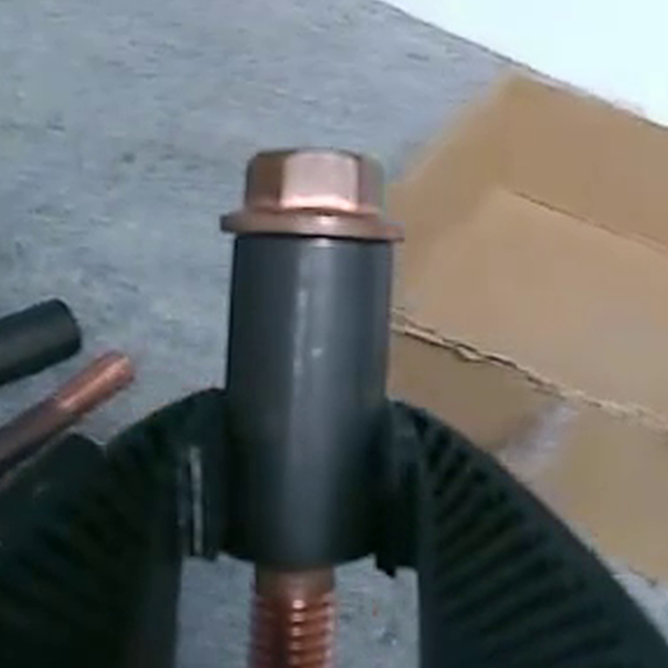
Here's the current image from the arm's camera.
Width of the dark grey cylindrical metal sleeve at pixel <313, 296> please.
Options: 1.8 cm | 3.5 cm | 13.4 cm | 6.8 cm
1.8 cm
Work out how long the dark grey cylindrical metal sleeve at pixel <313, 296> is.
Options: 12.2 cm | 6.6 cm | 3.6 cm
3.6 cm
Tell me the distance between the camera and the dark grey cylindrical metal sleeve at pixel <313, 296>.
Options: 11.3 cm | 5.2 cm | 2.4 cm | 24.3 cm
11.3 cm
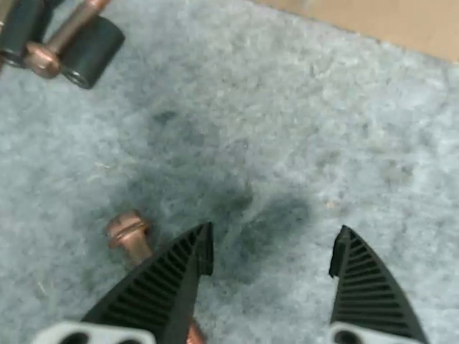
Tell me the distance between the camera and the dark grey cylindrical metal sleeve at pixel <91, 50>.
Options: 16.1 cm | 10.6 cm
16.1 cm
